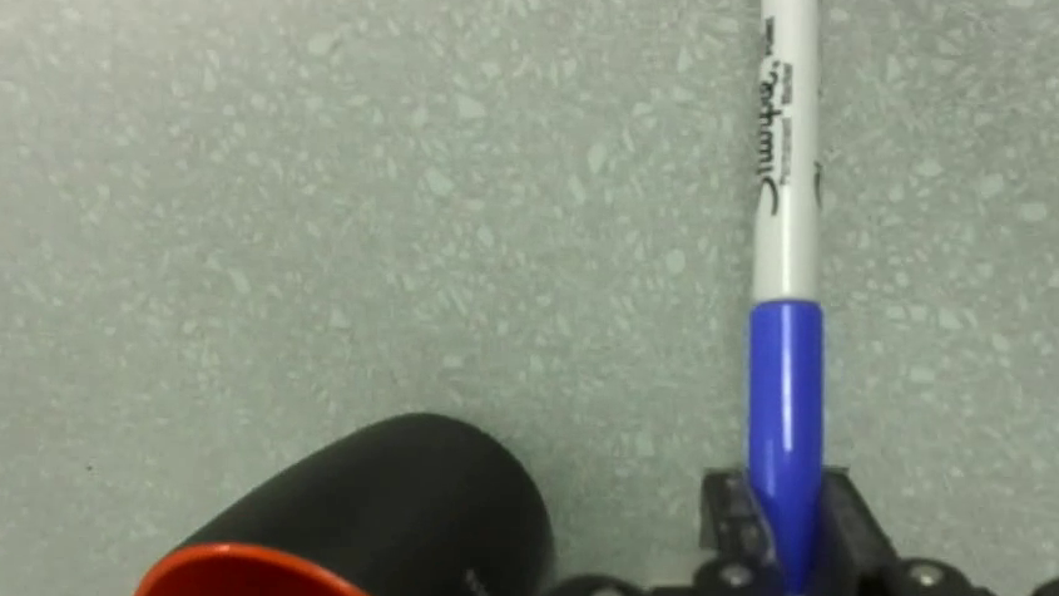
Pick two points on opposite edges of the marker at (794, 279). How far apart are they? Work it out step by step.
Real size ≈ 1.2 cm
Edges: (753, 279), (817, 279)
Apparent size = 817 - 753 = 64 px
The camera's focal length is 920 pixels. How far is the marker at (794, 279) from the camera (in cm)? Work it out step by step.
Depth = focal length · real size / apparent size = 920 · 1.2 / 64 = 17.2 cm
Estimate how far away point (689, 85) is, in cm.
21.0
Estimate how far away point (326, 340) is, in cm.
27.4
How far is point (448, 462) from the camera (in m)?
0.242
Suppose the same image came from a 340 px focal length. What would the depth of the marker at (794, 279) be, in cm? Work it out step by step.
Depth = focal length · real size / apparent size = 340 · 1.2 / 64 = 6.4 cm
